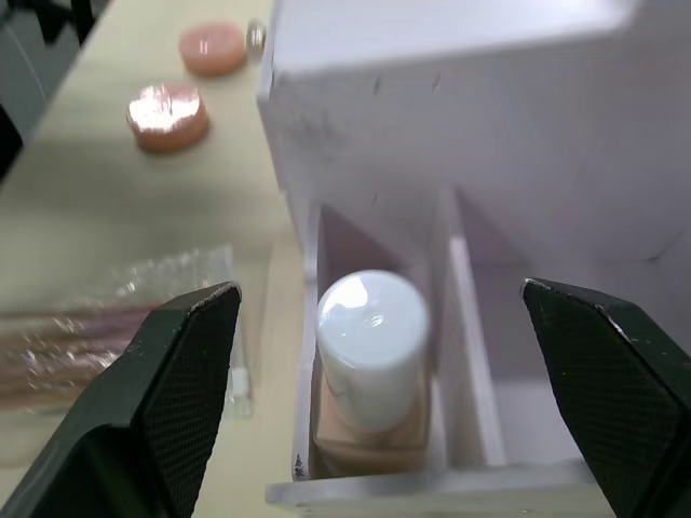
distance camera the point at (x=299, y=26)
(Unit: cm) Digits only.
15.5
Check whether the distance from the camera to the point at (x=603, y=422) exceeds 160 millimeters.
no
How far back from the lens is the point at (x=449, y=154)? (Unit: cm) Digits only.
15.1
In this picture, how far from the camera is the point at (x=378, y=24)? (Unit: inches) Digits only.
5.9
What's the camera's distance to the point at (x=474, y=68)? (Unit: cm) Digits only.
12.8
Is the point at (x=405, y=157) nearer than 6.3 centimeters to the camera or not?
no
